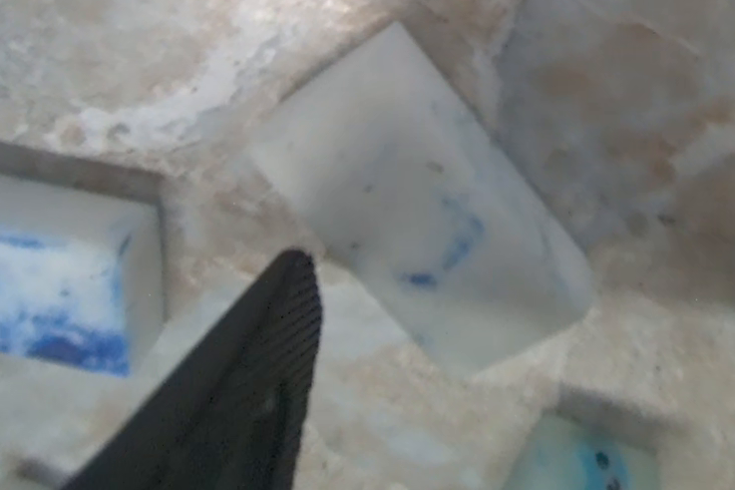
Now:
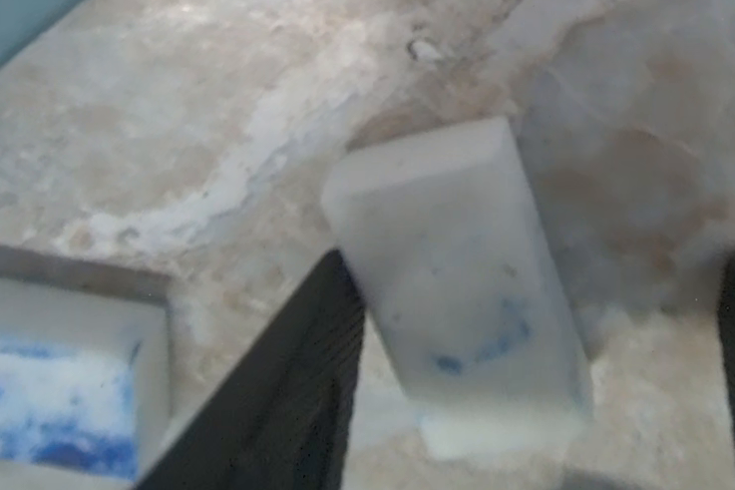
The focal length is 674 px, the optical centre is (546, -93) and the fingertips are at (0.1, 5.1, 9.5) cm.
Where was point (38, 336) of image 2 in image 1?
[29, 227]
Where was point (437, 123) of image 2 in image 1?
[427, 15]
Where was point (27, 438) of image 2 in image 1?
[20, 330]
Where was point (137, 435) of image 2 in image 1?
[127, 331]
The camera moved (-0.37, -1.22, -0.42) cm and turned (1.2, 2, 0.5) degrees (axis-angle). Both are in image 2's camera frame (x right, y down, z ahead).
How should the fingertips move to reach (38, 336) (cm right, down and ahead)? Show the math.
In image 1: (29, 227)
Lens distortion: small, but non-square pixels can throw off triangulation
Depth by eye ≈ 9.5 cm
Right of the camera ≈ -7.2 cm
Down from the camera ≈ 5.7 cm
Offset = (right, down, depth) - fingertips = (-7.2, 5.7, 9.5) - (0.1, 5.1, 9.5) = (-7.3, 0.6, 0.0) cm
Would closing now pinch that exact spot? no
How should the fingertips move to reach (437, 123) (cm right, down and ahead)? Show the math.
In image 1: (427, 15)
Lens distortion: small, but non-square pixels can throw off triangulation
Depth by eye ≈ 9.2 cm
Right of the camera ≈ -1.5 cm
Down from the camera ≈ 2.7 cm
Offset = (right, down, depth) - fingertips = (-1.5, 2.7, 9.2) - (0.1, 5.1, 9.5) = (-1.6, -2.4, -0.3) cm
Would closing now pinch that exact spot? no
